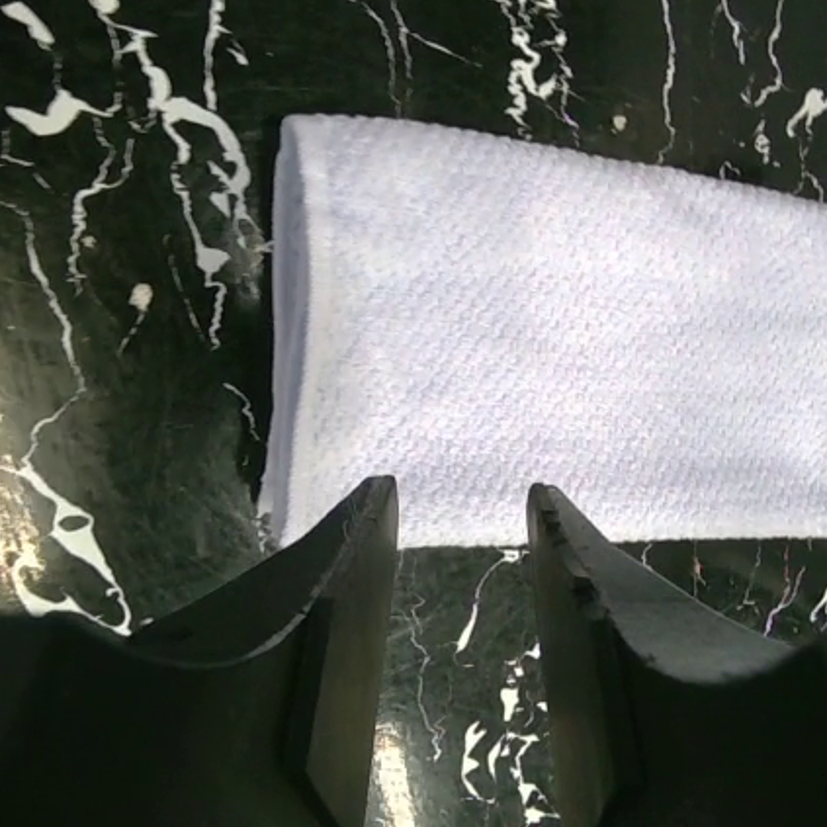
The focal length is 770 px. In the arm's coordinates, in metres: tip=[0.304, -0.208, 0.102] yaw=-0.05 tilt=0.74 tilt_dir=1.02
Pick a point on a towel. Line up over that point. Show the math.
Towel: at (671, 345)
Where the gripper would land: (365, 417)
Gap right in the image: about 0.106 m
Gap up in the image: about 0.013 m
Image right, in the arm's axes = (cos(yaw), sin(yaw)) = (cos(-0.05), sin(-0.05)) = (0.999, -0.050)
Image up, in the arm's axes = (-sin(yaw), cos(yaw)) = (0.050, 0.999)
Move = gap right * image right + gap up * image up = 0.106 * (0.999, -0.050) + 0.013 * (0.050, 0.999) = (0.107, 0.008) m
New position = tip + move = (0.304, -0.208) + (0.107, 0.008) = (0.411, -0.200) m
Length of the move = sqrt(0.107^2 + 0.008^2) = 0.107 m
Lined up before moving (within 0.02 m)? 0.107 >= 0.02, so no
